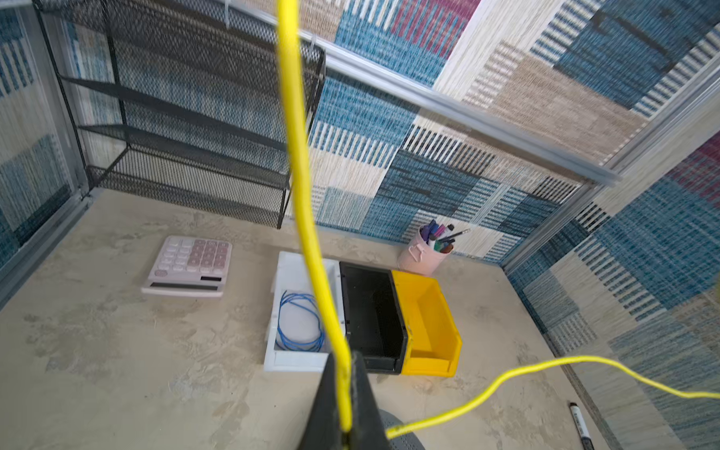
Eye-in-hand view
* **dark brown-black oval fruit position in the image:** Dark brown-black oval fruit not found.
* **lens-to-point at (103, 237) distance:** 46.6 cm.
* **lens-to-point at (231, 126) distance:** 50.3 cm.
